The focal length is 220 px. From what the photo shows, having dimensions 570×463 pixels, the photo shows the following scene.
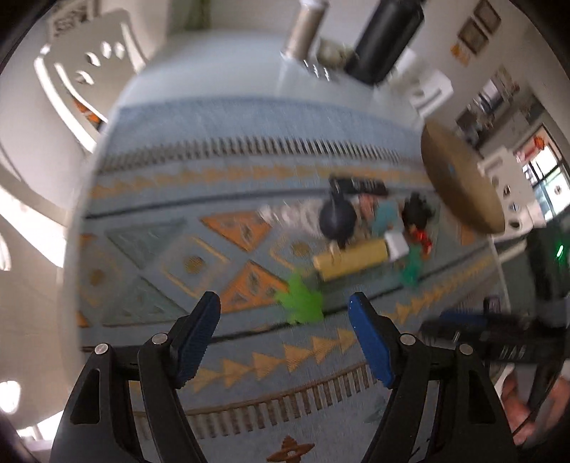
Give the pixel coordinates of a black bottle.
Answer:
[386,38]

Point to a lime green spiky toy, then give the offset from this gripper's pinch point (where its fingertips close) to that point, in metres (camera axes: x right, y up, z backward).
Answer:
(301, 301), offset (0.015, -0.013, -0.032)

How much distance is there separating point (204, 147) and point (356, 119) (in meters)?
0.273

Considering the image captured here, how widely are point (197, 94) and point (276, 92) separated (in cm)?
13.4

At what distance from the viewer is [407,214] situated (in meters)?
0.239

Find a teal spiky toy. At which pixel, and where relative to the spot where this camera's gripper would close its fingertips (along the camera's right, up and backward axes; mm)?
[411,268], offset (141, 1, -79)

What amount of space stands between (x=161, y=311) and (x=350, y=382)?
17.2cm

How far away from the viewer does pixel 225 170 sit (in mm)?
217

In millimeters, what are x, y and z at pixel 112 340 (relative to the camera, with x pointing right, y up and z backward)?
(-138, -83, -123)

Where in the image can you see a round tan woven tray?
[463,181]

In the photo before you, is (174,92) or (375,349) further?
(174,92)

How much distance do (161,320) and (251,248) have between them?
99mm

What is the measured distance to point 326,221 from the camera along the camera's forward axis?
0.551 feet

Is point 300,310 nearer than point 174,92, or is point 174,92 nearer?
point 300,310

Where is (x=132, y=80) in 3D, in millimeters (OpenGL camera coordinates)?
(-285, 299, -258)

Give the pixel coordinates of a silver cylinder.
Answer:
(306, 32)

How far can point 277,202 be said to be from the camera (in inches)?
8.54

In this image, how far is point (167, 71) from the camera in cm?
28.9

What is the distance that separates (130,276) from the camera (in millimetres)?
150

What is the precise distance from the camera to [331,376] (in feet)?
0.522

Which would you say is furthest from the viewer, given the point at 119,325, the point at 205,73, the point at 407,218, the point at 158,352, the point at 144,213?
the point at 205,73

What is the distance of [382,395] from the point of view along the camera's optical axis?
0.519 feet

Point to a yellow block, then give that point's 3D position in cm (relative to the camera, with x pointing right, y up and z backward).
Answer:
(351, 263), at (6.0, -2.2, -18.6)
